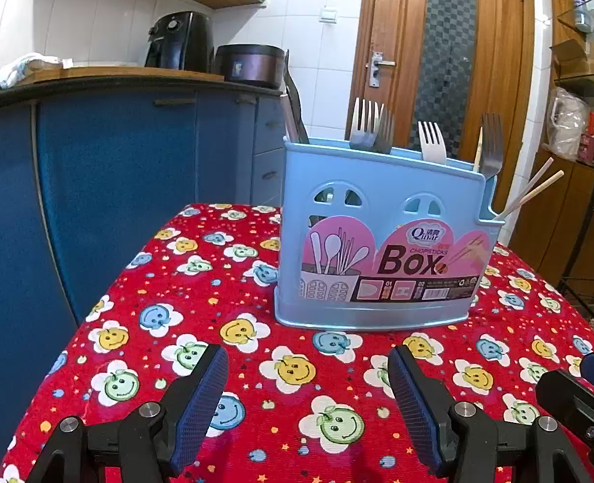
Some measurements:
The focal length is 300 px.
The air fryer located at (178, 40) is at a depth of 789 mm.
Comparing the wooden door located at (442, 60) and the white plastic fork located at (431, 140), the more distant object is the wooden door.
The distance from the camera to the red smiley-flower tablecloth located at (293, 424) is 156 mm.
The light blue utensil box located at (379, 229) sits 200 mm from the camera.
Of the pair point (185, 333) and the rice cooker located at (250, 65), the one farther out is the rice cooker located at (250, 65).
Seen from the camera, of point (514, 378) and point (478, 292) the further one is point (478, 292).
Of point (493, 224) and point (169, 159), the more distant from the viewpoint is point (169, 159).
